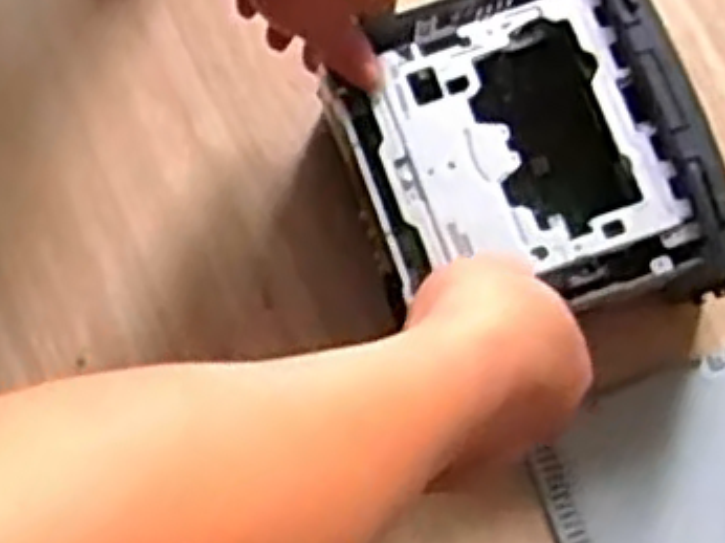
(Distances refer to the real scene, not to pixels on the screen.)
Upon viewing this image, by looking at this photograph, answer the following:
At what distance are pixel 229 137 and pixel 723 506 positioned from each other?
0.36 metres

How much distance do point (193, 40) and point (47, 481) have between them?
1.697ft

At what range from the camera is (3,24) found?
2.380 ft

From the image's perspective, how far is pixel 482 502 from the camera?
0.69 m

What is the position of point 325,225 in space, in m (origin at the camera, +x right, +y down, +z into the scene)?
(-0.023, -0.028, 0.703)

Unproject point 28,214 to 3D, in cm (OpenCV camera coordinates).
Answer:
(-20.5, -3.5, 70.8)

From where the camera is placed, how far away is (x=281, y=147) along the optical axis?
0.72 metres

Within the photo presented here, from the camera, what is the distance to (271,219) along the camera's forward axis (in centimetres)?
71.1

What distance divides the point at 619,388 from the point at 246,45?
30.6cm

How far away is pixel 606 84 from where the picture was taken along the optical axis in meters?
0.64

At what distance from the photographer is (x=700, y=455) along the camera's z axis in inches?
28.07

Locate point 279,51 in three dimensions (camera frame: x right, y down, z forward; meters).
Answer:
(-0.051, -0.134, 0.708)

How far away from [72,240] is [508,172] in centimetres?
27.0

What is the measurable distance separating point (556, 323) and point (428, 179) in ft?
0.58

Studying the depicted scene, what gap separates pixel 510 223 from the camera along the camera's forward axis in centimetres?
61.5

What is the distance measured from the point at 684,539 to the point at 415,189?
261 mm

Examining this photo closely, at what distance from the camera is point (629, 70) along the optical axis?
633 millimetres

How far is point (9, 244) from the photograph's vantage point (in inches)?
27.83
